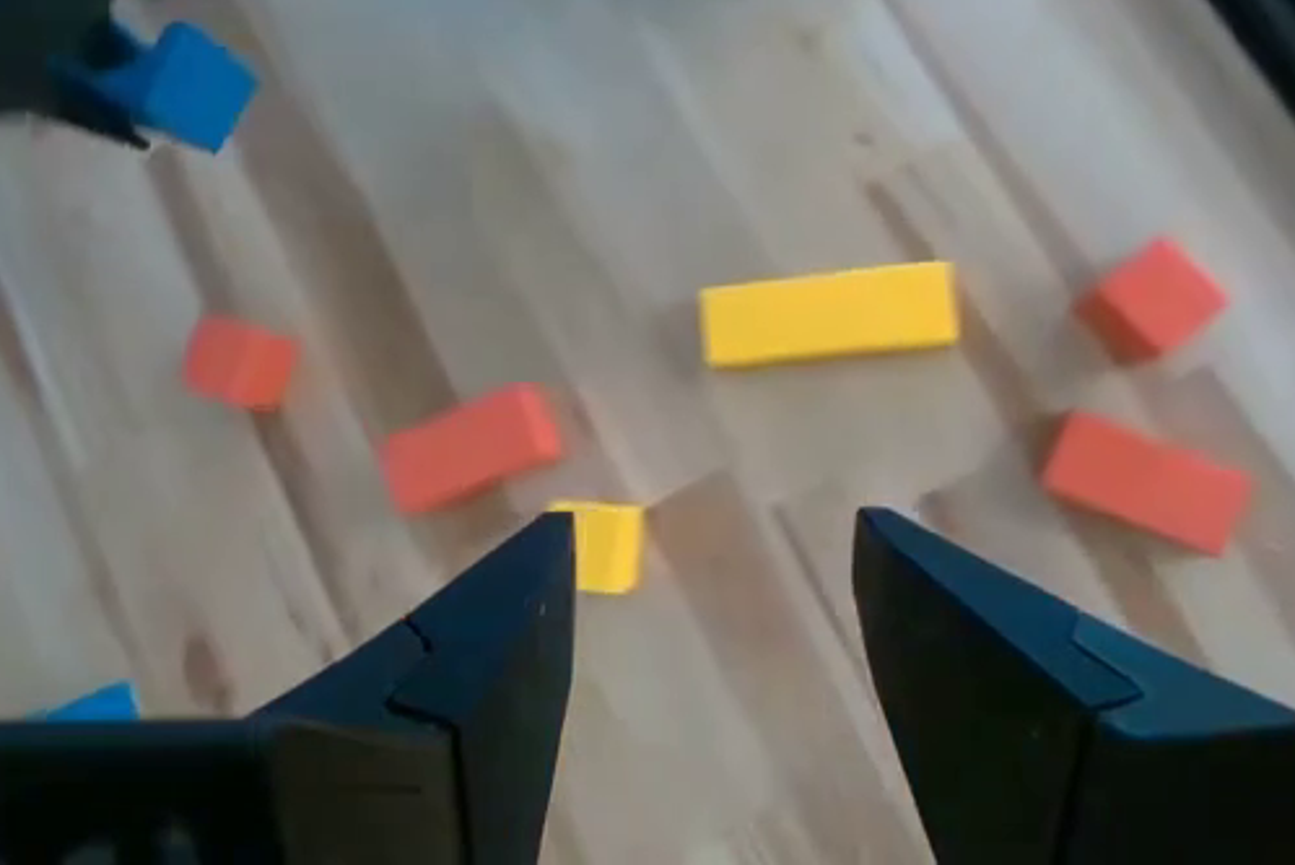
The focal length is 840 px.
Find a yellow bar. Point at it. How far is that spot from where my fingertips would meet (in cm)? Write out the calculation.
Where the fingertips would meet: pixel (725, 542), depth: about 10.9 cm
Yellow bar: pixel (829, 318), depth: about 30.7 cm
Ahead = object depth - fingertip depth = 30.7 - 10.9 = 19.8 cm
Right of the fingertips: about 5.7 cm
Down from the fingertips: about -4.8 cm
Total distance = sqrt(ahead^2 + right^2 + down^2) = sqrt(19.8^2 + 5.7^2 + (-4.8)^2) = 21.2 cm
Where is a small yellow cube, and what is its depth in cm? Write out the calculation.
Position in the image: (608, 546)
Edges: (596, 502), (596, 593)
Size in pixels = 593 - 502 = 91 px
True size: about 3.2 cm
Depth = focal length * true size / size in pixels = 840 * 3.2 / 91 = 29.5 cm
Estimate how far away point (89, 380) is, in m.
0.377
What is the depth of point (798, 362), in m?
0.318
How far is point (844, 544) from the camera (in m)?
0.313
